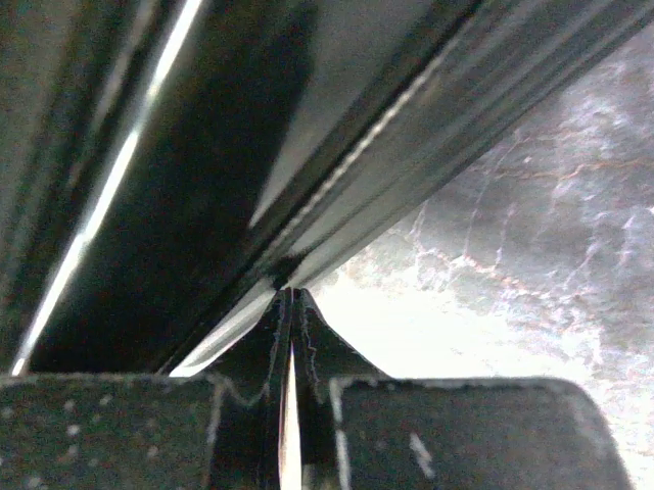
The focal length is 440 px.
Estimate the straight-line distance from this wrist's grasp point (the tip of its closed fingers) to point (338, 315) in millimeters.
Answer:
46

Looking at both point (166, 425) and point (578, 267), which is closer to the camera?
point (166, 425)

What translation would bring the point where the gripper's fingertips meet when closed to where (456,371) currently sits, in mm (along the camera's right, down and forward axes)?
(57, 27, 7)

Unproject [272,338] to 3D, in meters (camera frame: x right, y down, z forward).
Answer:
(-0.012, 0.021, 0.098)

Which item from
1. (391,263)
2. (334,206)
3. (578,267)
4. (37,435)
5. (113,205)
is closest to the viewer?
(37,435)

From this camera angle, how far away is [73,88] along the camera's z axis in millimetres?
46

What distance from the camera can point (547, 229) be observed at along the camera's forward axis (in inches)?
5.47

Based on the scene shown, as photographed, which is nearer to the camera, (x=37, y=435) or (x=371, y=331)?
(x=37, y=435)

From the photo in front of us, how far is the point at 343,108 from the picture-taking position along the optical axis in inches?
2.89

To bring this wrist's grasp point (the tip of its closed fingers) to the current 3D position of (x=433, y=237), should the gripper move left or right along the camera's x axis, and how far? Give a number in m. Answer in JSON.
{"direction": "right", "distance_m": 0.050}

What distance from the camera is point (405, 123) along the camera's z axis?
3.55 inches

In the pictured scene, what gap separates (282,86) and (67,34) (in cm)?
2.7

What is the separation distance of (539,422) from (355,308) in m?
0.15

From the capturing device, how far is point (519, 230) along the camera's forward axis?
14.4 cm

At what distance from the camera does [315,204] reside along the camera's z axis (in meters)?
0.10

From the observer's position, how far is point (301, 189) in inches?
3.49

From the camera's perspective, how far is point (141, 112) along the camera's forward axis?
2.00 inches

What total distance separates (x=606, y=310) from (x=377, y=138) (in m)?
0.09

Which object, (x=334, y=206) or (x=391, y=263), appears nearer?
(x=334, y=206)

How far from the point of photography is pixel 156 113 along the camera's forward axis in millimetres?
52

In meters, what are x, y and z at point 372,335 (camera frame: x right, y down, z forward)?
(0.018, 0.036, 0.179)

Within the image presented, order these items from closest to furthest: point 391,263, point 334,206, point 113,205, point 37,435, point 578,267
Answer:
point 37,435 → point 113,205 → point 334,206 → point 578,267 → point 391,263

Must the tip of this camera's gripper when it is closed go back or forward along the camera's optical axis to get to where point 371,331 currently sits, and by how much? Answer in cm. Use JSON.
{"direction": "forward", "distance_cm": 3.0}

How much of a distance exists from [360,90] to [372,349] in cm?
12.7

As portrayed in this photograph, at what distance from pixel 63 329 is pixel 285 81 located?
59mm

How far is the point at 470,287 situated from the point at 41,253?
5.11 inches

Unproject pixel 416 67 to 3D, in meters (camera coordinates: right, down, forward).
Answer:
(0.015, -0.030, 0.076)
